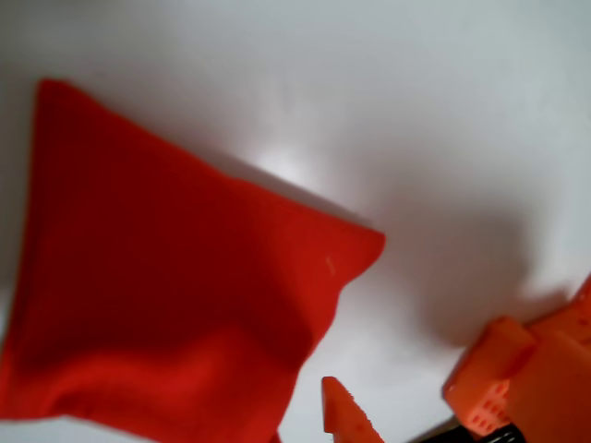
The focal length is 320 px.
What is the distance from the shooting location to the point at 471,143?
0.373ft

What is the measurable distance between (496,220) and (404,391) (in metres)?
0.096

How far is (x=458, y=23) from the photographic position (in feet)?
0.316

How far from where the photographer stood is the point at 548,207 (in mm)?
137

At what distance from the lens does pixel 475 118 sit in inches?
4.33

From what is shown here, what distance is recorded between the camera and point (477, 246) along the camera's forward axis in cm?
13.5

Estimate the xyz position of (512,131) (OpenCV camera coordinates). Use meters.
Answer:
(0.079, -0.034, 0.116)

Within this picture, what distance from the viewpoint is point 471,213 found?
0.127m

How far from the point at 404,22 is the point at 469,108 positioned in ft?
0.120

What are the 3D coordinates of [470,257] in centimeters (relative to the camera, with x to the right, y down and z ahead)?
(7.5, 1.3, 13.6)

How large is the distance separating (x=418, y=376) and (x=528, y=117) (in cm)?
12.4

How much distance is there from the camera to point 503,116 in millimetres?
113

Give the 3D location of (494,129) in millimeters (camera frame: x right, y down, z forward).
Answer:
(71, -34, 114)

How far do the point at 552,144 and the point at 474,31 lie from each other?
0.192 feet

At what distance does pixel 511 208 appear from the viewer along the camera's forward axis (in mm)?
132

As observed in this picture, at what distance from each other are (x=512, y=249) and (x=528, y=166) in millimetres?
38

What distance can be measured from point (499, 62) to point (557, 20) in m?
0.027

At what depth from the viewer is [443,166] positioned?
115 mm
